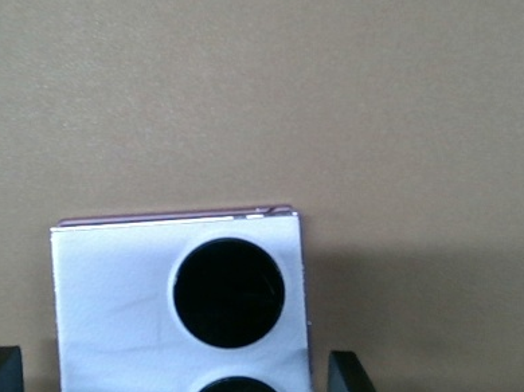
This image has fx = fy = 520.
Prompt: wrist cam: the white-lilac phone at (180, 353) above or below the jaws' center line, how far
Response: Roughly 1.3 cm up.

